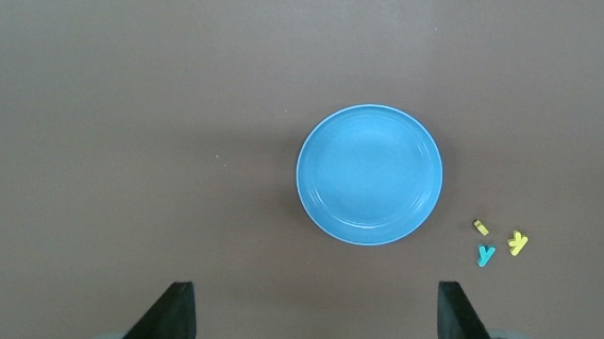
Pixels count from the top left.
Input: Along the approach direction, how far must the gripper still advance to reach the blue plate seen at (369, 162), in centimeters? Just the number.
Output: 41.0
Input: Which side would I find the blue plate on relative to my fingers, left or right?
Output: right
